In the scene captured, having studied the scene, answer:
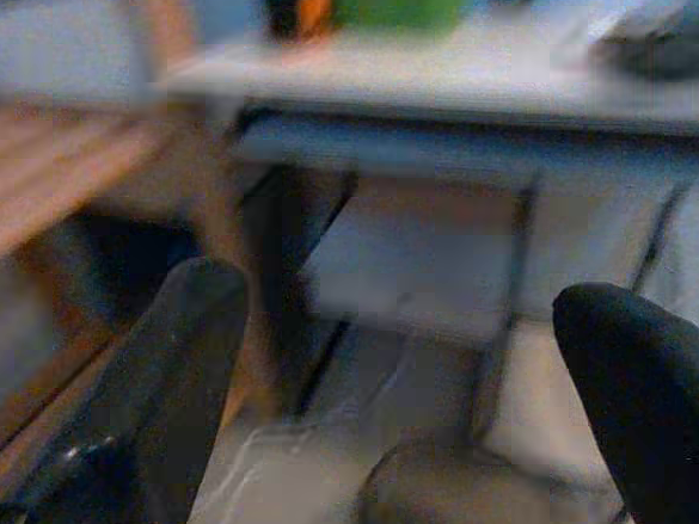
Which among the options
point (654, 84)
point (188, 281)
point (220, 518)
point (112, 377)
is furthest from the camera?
point (220, 518)

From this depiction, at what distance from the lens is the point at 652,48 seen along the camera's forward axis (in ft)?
1.207

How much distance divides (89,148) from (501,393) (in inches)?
31.15

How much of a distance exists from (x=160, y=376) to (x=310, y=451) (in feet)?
3.018

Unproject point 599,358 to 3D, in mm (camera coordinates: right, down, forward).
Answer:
(45, 17, 86)

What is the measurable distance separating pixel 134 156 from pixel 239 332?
0.523m

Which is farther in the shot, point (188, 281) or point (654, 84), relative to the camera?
point (654, 84)

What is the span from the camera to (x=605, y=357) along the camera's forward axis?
3.28 inches

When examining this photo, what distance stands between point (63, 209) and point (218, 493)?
2.014 ft

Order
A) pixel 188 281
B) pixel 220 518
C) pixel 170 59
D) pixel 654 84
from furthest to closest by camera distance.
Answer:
1. pixel 220 518
2. pixel 170 59
3. pixel 654 84
4. pixel 188 281

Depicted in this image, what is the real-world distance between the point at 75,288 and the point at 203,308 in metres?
1.030

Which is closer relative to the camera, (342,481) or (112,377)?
(112,377)

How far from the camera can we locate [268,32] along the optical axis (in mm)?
544

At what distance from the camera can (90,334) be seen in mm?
992

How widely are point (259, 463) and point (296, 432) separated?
0.087m

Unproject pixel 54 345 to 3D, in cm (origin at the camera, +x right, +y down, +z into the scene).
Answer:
(-57.8, 16.4, 96.6)

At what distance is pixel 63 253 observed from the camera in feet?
3.007

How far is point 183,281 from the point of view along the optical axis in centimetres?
8.6

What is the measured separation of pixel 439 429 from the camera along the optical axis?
3.070ft

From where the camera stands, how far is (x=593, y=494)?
825 mm

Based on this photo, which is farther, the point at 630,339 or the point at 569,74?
the point at 569,74

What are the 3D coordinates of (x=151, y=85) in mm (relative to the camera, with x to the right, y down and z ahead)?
(-205, -183, 503)

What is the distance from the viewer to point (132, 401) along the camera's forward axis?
6.1cm
